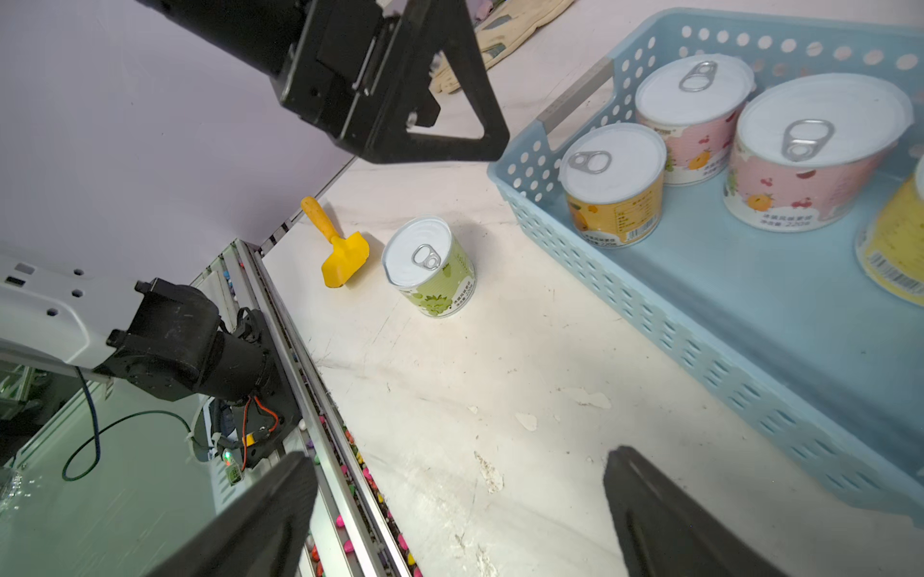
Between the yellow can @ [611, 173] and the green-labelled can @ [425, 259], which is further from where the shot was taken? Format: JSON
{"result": "green-labelled can"}
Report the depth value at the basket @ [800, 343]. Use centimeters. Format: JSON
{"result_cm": 20.3}
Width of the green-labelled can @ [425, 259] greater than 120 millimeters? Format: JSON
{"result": false}
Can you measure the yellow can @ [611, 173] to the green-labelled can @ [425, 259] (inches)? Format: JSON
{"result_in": 6.5}
